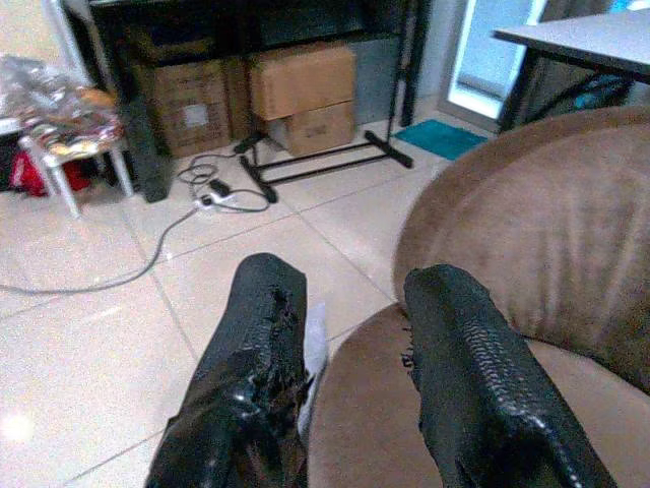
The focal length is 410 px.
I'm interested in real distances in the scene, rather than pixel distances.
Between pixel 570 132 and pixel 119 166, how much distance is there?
1451mm

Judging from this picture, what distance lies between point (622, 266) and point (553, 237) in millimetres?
97

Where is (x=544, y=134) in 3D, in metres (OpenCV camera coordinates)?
(0.306, -0.149, 0.575)

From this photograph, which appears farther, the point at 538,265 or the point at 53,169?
the point at 53,169

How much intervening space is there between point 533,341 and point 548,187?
0.24 metres

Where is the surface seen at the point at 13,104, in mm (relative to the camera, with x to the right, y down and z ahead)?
(-1037, -454, 1360)

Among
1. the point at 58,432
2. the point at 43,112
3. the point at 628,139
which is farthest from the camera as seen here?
the point at 43,112

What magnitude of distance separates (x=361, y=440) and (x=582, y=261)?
383 millimetres

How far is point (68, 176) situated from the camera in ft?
5.14

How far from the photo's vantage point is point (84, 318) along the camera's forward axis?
1.13 metres

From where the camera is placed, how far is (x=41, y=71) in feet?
4.57

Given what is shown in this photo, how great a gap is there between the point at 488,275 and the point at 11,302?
4.223 ft

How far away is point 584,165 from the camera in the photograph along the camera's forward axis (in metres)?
0.54

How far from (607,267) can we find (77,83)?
1656mm

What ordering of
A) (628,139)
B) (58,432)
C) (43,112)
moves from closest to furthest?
(628,139)
(58,432)
(43,112)

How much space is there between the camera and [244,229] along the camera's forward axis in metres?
1.45

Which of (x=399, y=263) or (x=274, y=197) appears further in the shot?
(x=274, y=197)

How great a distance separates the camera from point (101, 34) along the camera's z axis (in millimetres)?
1205

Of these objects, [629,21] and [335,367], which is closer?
[335,367]

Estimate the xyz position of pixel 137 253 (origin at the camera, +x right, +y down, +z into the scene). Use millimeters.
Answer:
(-617, 41, 1342)

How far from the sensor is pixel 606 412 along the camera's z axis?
21.40 inches

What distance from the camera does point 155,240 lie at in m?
1.39

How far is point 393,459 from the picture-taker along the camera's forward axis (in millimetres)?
480
